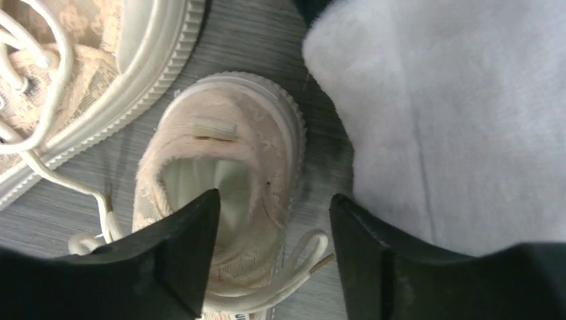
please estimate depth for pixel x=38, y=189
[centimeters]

Approximately 19.5 centimeters.

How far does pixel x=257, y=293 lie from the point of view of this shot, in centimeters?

Approximately 14.0 centimeters.

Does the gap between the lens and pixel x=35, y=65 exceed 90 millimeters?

Yes.

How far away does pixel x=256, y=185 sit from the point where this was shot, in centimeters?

Approximately 12.4 centimeters.

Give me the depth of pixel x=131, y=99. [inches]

Approximately 6.4 inches.

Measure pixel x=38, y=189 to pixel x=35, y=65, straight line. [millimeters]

Approximately 84 millimeters.

